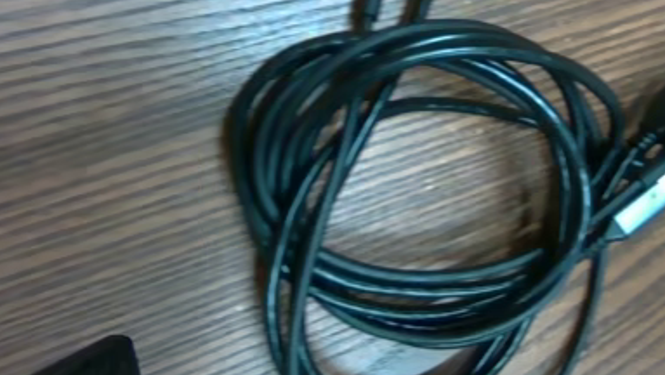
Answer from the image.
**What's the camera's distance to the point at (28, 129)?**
Estimated at 16 centimetres.

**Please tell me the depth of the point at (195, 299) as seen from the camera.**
Around 17 centimetres.

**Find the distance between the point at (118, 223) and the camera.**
The depth is 17 centimetres.

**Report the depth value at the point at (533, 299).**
Looks like 17 centimetres.

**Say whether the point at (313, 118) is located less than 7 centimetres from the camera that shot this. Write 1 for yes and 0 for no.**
0

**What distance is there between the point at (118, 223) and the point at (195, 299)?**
roughly 3 centimetres

